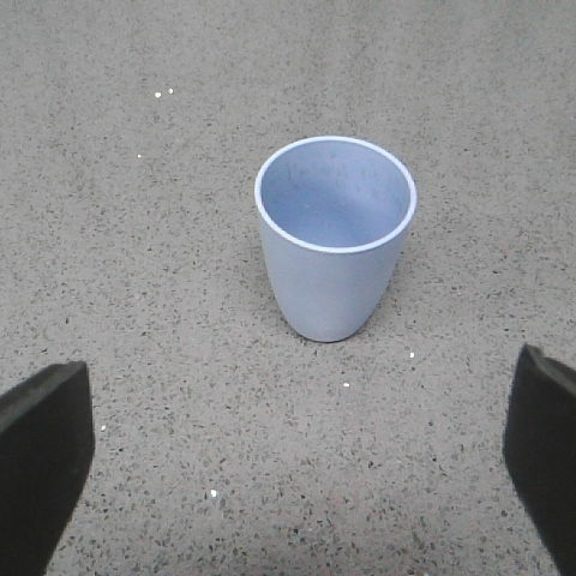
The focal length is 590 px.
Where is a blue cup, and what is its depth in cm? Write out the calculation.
Pixel: (336, 198)
Edge pixels: (290, 324), (354, 139)
Size in pixels = sqrt((354 - 290)^2 + (324 - 139)^2) = 196 px
Physical size ≈ 11.1 cm
Depth = focal length * physical size / size in pixels = 590 * 11.1 / 196 = 33.4 cm
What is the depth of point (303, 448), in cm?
31.3
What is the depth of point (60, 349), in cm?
34.7
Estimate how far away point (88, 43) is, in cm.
53.7
